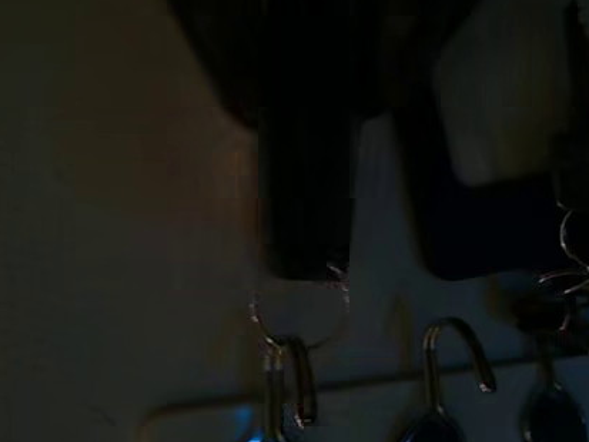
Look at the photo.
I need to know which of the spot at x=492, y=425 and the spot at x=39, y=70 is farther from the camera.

the spot at x=492, y=425

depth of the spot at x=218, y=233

12.0 cm

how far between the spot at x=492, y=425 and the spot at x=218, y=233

8.7 cm

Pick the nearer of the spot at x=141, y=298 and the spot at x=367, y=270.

the spot at x=141, y=298

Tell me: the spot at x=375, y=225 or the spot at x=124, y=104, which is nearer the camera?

the spot at x=124, y=104

